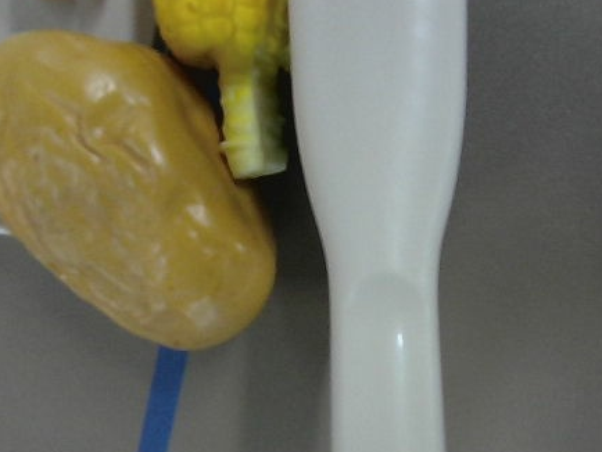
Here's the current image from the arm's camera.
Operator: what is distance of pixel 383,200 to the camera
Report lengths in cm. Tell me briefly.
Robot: Pixel 383,200 sits 12.9 centimetres from the camera.
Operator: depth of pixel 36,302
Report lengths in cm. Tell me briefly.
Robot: The distance from the camera to pixel 36,302 is 21.8 centimetres.
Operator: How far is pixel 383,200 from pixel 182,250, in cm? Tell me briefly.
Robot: The real-world distance between pixel 383,200 and pixel 182,250 is approximately 5.6 centimetres.
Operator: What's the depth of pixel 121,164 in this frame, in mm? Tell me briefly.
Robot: The range from the camera to pixel 121,164 is 156 millimetres.
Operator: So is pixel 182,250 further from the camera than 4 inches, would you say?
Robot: yes
